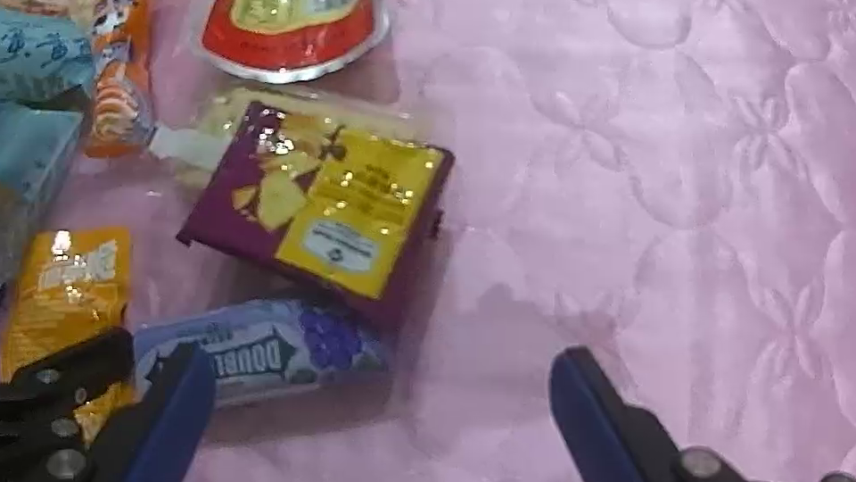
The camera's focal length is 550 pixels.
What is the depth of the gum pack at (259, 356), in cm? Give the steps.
Real span ≈ 2.9 cm
Endpoints: (247, 300), (268, 398)
Span in the image = √((268 − 247)² + (398 − 300)²) = 100 px
Distance = focal length × real span / span in the image = 550 × 2.9 / 100 = 15.9 cm
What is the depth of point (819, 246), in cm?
14.0
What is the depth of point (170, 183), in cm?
19.3
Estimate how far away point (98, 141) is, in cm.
19.2
